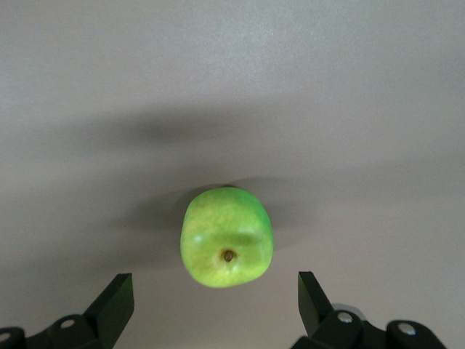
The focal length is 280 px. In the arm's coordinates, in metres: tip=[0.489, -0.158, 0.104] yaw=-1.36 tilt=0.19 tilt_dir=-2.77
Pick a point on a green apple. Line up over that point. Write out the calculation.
Green apple: at (227, 234)
Going straight down, the gripper lands at: (217, 232)
Error right in the picture ≈ 0.008 m
Error up in the picture ≈ -0.002 m
Picture right, in the arm's axes = (cos(yaw), sin(yaw)) = (cos(-1.36), sin(-1.36)) = (0.209, -0.978)
Picture up, in the arm's axes = (-sin(yaw), cos(yaw)) = (0.978, 0.209)
Move = error right · picture right + error up · picture up = 0.008 · (0.209, -0.978) + (-0.002) · (0.978, 0.209) = (0.000, -0.008) m
Goal = tip + move = (0.489, -0.158) + (0.000, -0.008) = (0.489, -0.166) m
Length of the move = √(0.000² + (-0.008)²) = 0.008 m
Lined up already (within 0.02 m)? 0.008 < 0.02, so yes
